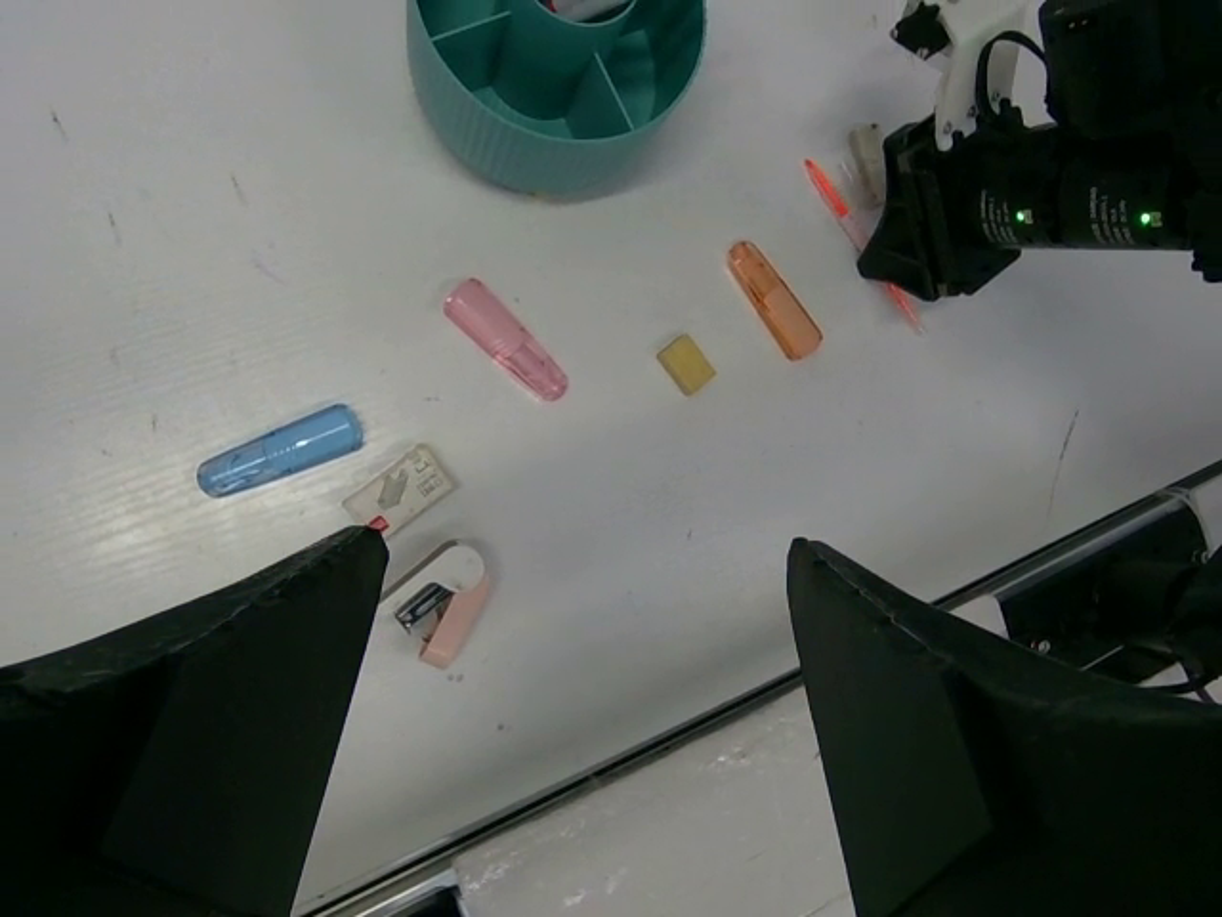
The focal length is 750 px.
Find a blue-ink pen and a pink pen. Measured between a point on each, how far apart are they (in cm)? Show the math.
Blue-ink pen: at (329, 434), depth ≈ 40.2 cm
Pink pen: at (472, 306), depth ≈ 42.7 cm
Offset across the image ≈ 10.4 cm
Depth offset = 42.7 - 40.2 = 2.5 cm
Distance = √(offset across the image² + depth offset²) = √(10.4² + 2.5²) = 10.7 cm
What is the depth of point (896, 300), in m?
0.522
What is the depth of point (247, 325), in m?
0.403
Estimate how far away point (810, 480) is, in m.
0.500
